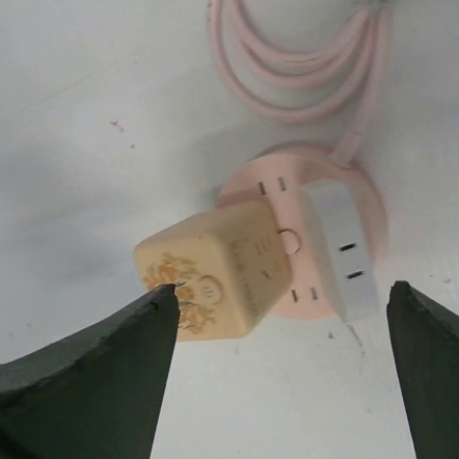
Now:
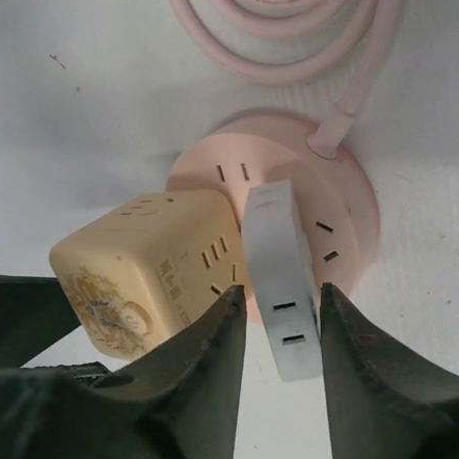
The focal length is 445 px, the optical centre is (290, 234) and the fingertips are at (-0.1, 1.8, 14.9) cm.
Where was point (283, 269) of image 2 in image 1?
[344, 221]
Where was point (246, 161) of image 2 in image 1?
[283, 175]
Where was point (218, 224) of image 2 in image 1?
[264, 224]
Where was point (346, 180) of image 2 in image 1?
[360, 184]
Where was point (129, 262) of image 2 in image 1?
[208, 239]
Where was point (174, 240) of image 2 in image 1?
[239, 226]
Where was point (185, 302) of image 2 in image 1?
[247, 277]
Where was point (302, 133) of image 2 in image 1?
[323, 153]
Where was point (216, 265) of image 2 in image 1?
[265, 254]
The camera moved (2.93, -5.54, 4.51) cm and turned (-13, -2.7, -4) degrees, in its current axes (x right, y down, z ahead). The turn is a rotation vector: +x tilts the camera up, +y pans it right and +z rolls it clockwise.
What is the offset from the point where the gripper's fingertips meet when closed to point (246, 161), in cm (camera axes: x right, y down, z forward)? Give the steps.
In image 1: (283, 175)
Lens distortion: small
Without the rotation = (283, 175) rotated by (13, 2.7, 4) degrees = (312, 68)
Shift in y = 68 - 161 = -93 px
Pixels from centre = 68 - 234 = -166 px
Depth = (focal length * move down - pixels from centre * move ahead) / shift = (445 * (-5.54) - (-166) * 4.51) / (-93) = (-2465.3 - (-748.66)) / (-93) = -1716.64 / (-93) = 18.5 cm
Right of the camera = (x - centre x) * depth / focal length = (246 - 290) * 18.5 / 445 = -1.8 cm
Down from the camera = (y - centre y) * depth / focal length = (161 - 234) * 18.5 / 445 = -3.0 cm
From the fingertips = (right, down, depth) - fingertips = (-1.8, -3.0, 18.5) - (-0.1, 1.8, 14.9) = (-1.7, -4.8, 3.6) cm
Between the fingers? no
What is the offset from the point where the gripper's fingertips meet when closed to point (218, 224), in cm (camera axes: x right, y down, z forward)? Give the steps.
In image 1: (264, 224)
Lens distortion: small
Without the rotation = (264, 224) rotated by (13, 2.7, 4) degrees = (289, 120)
Shift in y = 120 - 224 = -104 px
Pixels from centre = 120 - 234 = -114 px
Depth = (focal length * move down - pixels from centre * move ahead) / shift = (445 * (-5.54) - (-114) * 4.51) / (-104) = (-2465.3 - (-514.14)) / (-104) = -1951.16 / (-104) = 18.8 cm
Right of the camera = (x - centre x) * depth / focal length = (218 - 290) * 18.8 / 445 = -3.0 cm
Down from the camera = (y - centre y) * depth / focal length = (224 - 234) * 18.8 / 445 = -0.4 cm
From the fingertips = (right, down, depth) - fingertips = (-3.0, -0.4, 18.8) - (-0.1, 1.8, 14.9) = (-2.9, -2.2, 3.9) cm
Between the fingers? no
